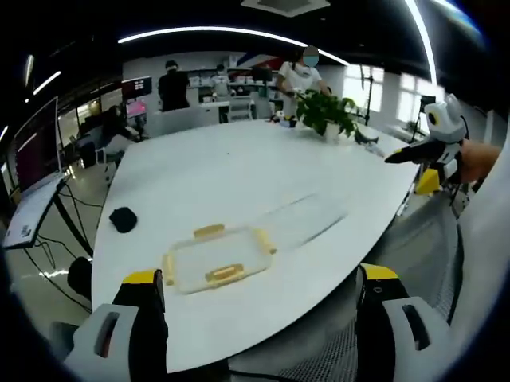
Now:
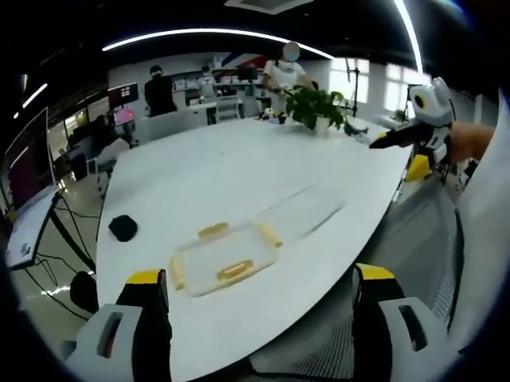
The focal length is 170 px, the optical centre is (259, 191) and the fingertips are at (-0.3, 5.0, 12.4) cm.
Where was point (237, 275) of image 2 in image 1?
[226, 278]
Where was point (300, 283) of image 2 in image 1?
[290, 292]
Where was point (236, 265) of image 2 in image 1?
[225, 268]
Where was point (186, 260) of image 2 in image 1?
[179, 258]
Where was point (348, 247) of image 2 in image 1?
[346, 259]
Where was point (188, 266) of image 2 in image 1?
[181, 263]
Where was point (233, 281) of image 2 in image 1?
[222, 283]
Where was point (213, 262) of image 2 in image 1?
[205, 262]
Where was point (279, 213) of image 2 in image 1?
[278, 219]
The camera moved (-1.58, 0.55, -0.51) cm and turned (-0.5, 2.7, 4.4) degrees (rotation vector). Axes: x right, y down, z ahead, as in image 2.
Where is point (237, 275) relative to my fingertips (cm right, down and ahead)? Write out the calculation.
Same point in image 1: (226, 278)
Lens distortion: too large to triangulate
Depth ≈ 23.5 cm
Right of the camera ≈ -3.4 cm
Down from the camera ≈ 12.9 cm
From the fingertips = (right, down, depth) − fingertips = (-3.4, 12.9, 23.5) − (-0.3, 5.0, 12.4) = (-3.1, 7.9, 11.1) cm
Would the fingertips close on that exact spot? no
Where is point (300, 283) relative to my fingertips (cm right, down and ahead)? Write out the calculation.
Same point in image 1: (290, 292)
Lens distortion: noticeable, but triangulation still works here
Corrected for the turn = (290, 292) rotated by (0.5, -2.7, -4.4) degrees = (289, 287)
Disparity in x = 289 − 300 = -11 px
Pixels from centre = 289 − 259 = 30 px
Depth = (focal length × move right − pixels from centre × move ahead) ÷ disparity = (170 × (-1.58) − 30 × (-0.51)) ÷ (-11) = (-268.6 − (-15.3)) ÷ (-11) = -253.3 ÷ (-11) = 23.0 cm
Right of the camera ≈ 6.4 cm
Down from the camera ≈ 14.3 cm
From the fingertips = (right, down, depth) − fingertips = (6.4, 14.3, 23.0) − (-0.3, 5.0, 12.4) = (6.7, 9.3, 10.6) cm
Would the fingertips close on that exact spot? no
